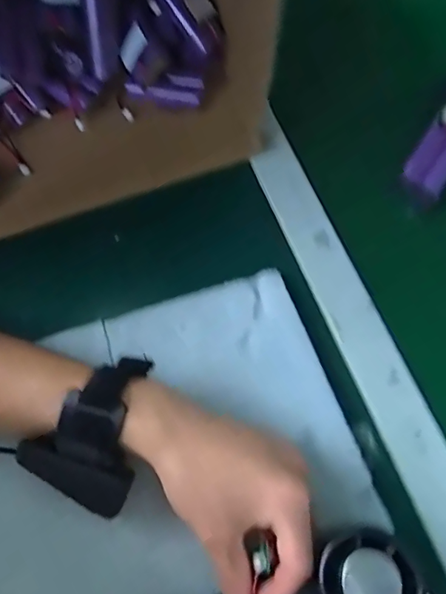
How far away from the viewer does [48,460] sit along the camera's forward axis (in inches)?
11.15

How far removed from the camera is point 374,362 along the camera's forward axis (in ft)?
1.217

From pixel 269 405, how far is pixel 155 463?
0.354 ft

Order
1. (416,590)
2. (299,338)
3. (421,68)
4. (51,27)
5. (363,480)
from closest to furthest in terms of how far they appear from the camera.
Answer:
(416,590), (363,480), (299,338), (51,27), (421,68)

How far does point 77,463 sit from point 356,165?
797mm

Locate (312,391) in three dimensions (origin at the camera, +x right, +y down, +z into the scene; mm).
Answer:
(65, 70, 351)

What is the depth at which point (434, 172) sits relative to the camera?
0.431 meters

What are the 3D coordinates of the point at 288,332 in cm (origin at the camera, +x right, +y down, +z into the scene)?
(4.9, 2.8, 36.8)

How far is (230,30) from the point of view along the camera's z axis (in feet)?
1.425

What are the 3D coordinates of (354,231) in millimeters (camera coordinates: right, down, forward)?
(255, -124, 968)

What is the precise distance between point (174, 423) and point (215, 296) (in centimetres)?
12.7

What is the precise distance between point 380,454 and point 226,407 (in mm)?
118

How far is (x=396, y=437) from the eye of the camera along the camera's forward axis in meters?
0.360

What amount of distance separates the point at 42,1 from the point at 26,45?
1.40 inches

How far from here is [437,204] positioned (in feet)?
3.064

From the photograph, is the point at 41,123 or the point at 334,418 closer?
the point at 334,418

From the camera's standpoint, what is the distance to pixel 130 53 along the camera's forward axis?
41.5 cm

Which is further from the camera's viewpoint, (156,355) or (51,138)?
(51,138)

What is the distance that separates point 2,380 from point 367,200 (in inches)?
31.71

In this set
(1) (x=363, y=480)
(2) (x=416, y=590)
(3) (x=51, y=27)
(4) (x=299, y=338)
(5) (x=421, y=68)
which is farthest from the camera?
(5) (x=421, y=68)

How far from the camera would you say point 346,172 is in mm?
922

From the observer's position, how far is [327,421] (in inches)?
13.45

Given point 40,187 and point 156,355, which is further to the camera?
point 40,187
